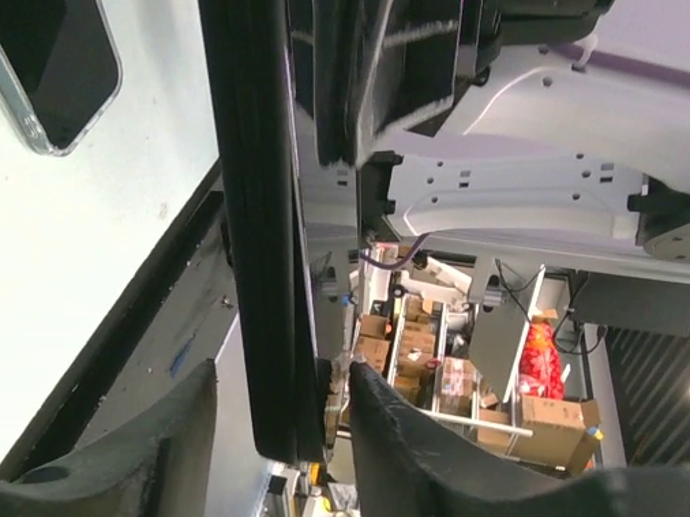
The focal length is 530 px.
**From the tips of the fingers, how far is it to the slab at pixel column 262, row 250 (inches)?**
2.2 inches

